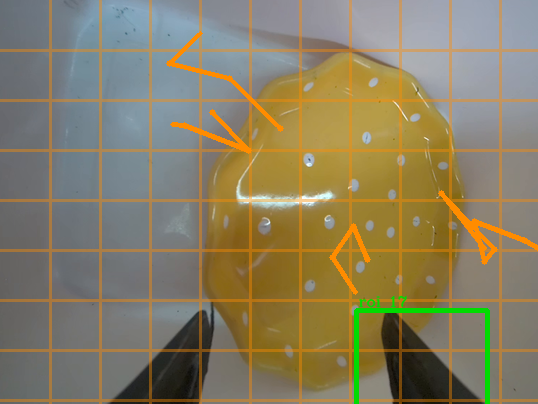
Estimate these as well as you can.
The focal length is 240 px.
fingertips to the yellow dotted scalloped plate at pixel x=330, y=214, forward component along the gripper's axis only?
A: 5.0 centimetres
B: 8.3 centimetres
B
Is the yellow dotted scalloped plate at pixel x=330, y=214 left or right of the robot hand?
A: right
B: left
A
